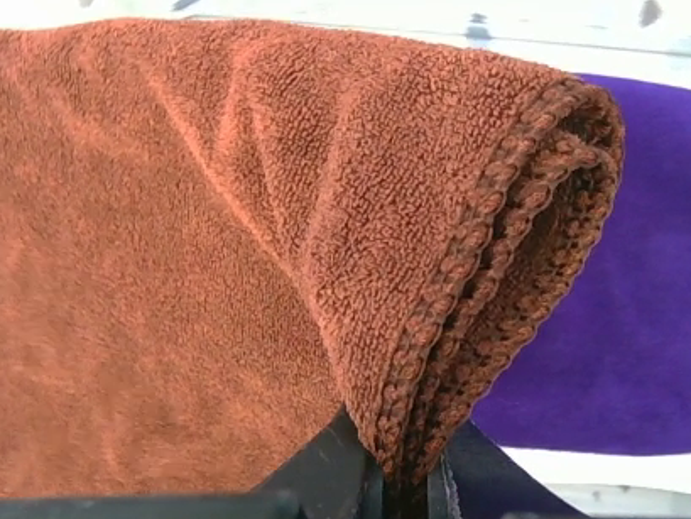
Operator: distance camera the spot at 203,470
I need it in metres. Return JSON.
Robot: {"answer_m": 0.19}
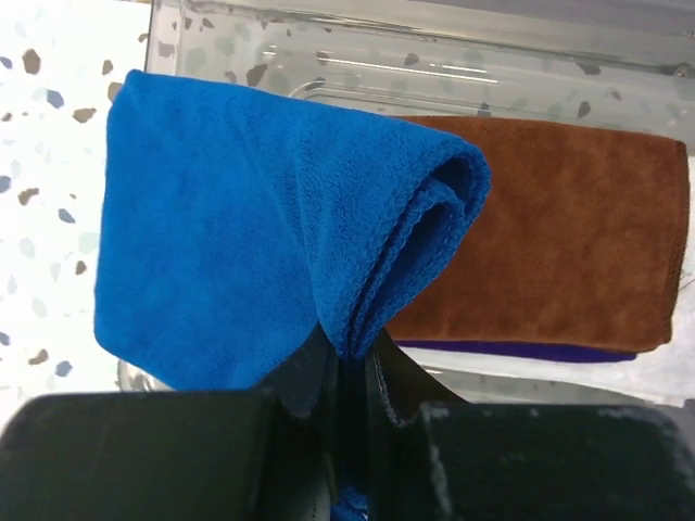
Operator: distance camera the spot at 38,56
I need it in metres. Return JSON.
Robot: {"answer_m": 0.33}
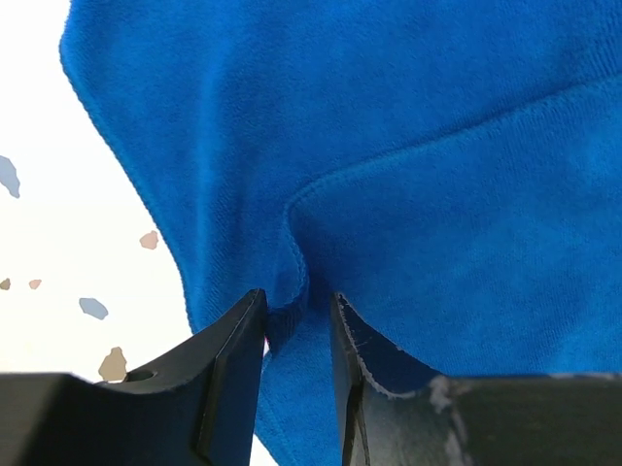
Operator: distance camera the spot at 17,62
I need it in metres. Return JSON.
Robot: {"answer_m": 0.15}
